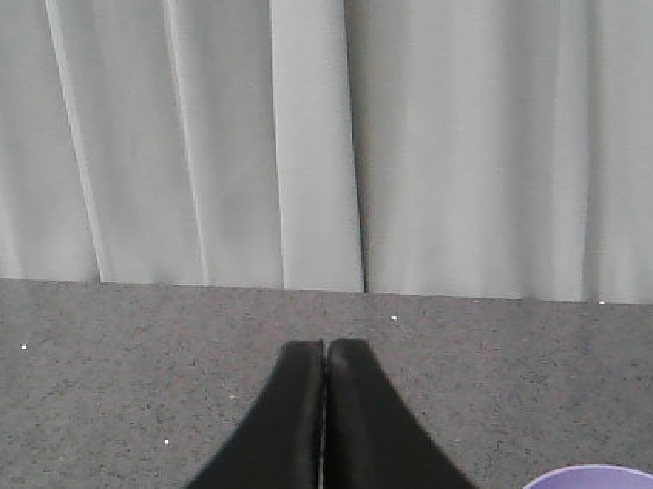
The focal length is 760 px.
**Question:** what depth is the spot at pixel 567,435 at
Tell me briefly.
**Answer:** The depth at the spot at pixel 567,435 is 617 millimetres.

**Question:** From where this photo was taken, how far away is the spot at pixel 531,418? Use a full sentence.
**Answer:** The spot at pixel 531,418 is at a depth of 637 millimetres.

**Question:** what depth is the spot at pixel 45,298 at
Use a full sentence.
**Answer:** Seen from the camera, the spot at pixel 45,298 lies at a depth of 886 millimetres.

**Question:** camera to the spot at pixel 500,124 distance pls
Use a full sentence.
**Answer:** In this image, the depth of the spot at pixel 500,124 is roughly 746 millimetres.

